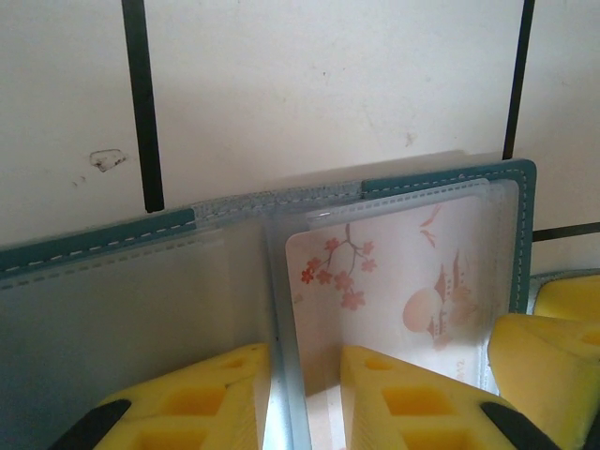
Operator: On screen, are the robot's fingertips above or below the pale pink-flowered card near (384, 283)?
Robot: Below.
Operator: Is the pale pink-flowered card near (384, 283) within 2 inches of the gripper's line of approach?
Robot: Yep.
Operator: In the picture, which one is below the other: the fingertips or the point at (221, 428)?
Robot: The point at (221, 428).
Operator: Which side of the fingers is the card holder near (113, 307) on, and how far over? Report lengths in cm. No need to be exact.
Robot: Left 4 centimetres.
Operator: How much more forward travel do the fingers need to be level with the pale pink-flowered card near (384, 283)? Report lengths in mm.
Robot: Roughly 16 millimetres.
